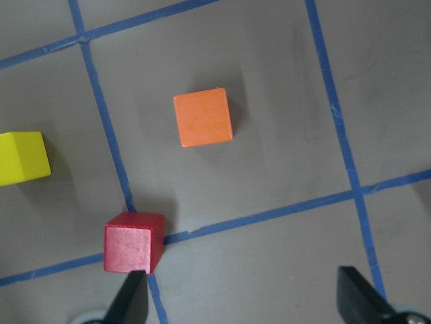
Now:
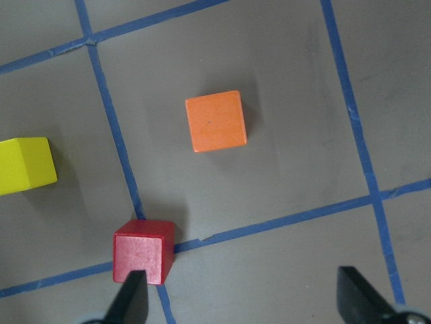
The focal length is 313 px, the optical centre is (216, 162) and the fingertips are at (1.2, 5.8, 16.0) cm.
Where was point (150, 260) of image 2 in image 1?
[139, 251]
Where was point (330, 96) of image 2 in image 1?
[314, 94]
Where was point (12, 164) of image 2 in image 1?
[7, 157]
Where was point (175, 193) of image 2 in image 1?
[164, 186]
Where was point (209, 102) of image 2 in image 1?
[196, 99]
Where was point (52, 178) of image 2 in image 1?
[45, 171]
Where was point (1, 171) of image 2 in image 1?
out of view
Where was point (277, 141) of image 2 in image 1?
[262, 137]
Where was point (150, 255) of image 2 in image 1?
[140, 245]
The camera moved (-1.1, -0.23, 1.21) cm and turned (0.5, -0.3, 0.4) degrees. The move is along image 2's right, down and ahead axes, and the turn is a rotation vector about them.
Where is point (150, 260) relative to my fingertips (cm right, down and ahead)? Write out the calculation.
Same point in image 1: (139, 251)
Lens distortion: small
With the camera's turn undone = (139, 251) rotated by (-0.5, 0.3, -0.4) degrees = (141, 254)
Parallax in x = 141 - 150 = -9 px, too small to triangulate
Estimated depth ~ 29.3 cm
Right of the camera = (x - centre x) * depth / focal length = (150 - 216) * 29.3 / 313 = -6.2 cm
Down from the camera = (y - centre y) * depth / focal length = (260 - 162) * 29.3 / 313 = 9.2 cm
From the fingertips = (right, down, depth) - fingertips = (-6.2, 9.2, 29.3) - (1.2, 5.8, 16.0) = (-7.4, 3.4, 13.3) cm
Is that point where the fingertips would close? no
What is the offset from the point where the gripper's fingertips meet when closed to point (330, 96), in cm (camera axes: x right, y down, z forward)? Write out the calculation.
Same point in image 1: (314, 94)
Lens distortion: small
With the camera's turn undone = (314, 94) rotated by (-0.5, 0.3, -0.4) degrees = (315, 96)
Parallax in x = 315 - 330 = -15 px
Pixels from centre = 315 - 216 = 99 px
Depth = (focal length * move right - pixels from centre * move ahead) / parallax = (313 * (-1.1) - 99 * 1.21) / (-15) = (-344.3 - 119.79) / (-15) = -464.09 / (-15) = 30.9 cm
Right of the camera = (x - centre x) * depth / focal length = (330 - 216) * 30.9 / 313 = 11.3 cm
Down from the camera = (y - centre y) * depth / focal length = (96 - 162) * 30.9 / 313 = -6.5 cm
From the fingertips = (right, down, depth) - fingertips = (11.3, -6.5, 30.9) - (1.2, 5.8, 16.0) = (10.1, -12.3, 14.9) cm
Is that point where the fingertips would close? no
